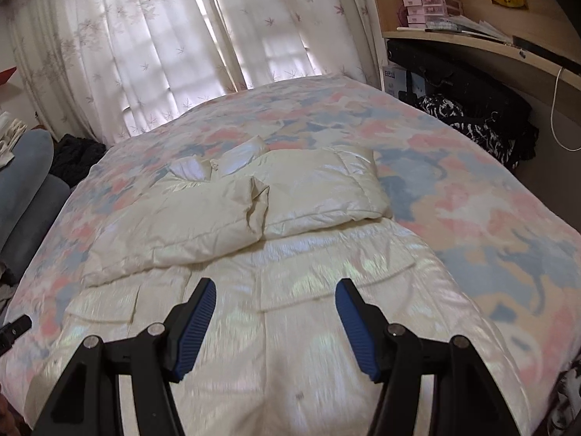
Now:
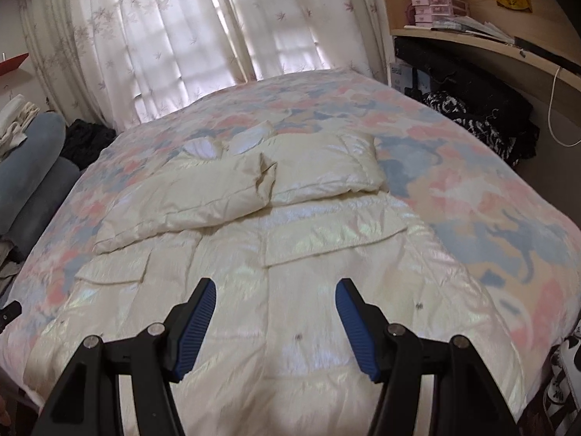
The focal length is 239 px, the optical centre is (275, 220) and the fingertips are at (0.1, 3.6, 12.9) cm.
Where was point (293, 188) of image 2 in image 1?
[288, 218]
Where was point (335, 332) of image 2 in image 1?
[339, 390]
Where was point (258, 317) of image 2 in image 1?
[256, 371]
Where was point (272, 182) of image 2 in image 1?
[264, 210]
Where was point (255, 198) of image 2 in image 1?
[246, 233]
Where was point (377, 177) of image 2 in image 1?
[380, 202]
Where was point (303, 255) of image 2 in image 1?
[302, 299]
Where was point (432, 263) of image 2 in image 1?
[443, 305]
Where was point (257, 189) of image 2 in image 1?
[248, 222]
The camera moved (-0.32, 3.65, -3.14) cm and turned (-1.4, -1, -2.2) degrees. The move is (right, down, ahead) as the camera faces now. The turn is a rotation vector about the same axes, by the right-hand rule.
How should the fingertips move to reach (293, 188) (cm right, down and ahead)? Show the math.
Same point in image 1: (288, 218)
Lens distortion: small
With the camera's turn undone = (288, 218) rotated by (1.4, 1, 2.2) degrees = (292, 213)
Shift in y = 213 − 188 = 25 px
Pixels from centre = 213 − 220 = -7 px
Depth = (focal length × move down − pixels from centre × move ahead) ÷ shift = (239 × 3.65 − (-7) × (-3.14)) ÷ 25 = (872.35 − 21.98) ÷ 25 = 850.37 ÷ 25 = 34.0 cm
Right of the camera = (x − centre x) × depth ÷ focal length = (293 − 275) × 34.0 ÷ 239 = 2.6 cm
Down from the camera = (y − centre y) × depth ÷ focal length = (188 − 220) × 34.0 ÷ 239 = -4.6 cm
Offset = (right, down, depth) − fingertips = (2.6, -4.6, 34.0) − (0.1, 3.6, 12.9) = (2.5, -8.2, 21.1) cm
If I closed now, would that point be between the fingertips? no
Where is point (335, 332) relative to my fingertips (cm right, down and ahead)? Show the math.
Same point in image 1: (339, 390)
Lens distortion: too large to triangulate
Estimated depth ≈ 18.6 cm
Right of the camera ≈ 5.2 cm
Down from the camera ≈ 9.7 cm
Offset = (right, down, depth) − fingertips = (5.2, 9.7, 18.6) − (0.1, 3.6, 12.9) = (5.1, 6.1, 5.7) cm
If I closed now, would that point be between the fingertips? no
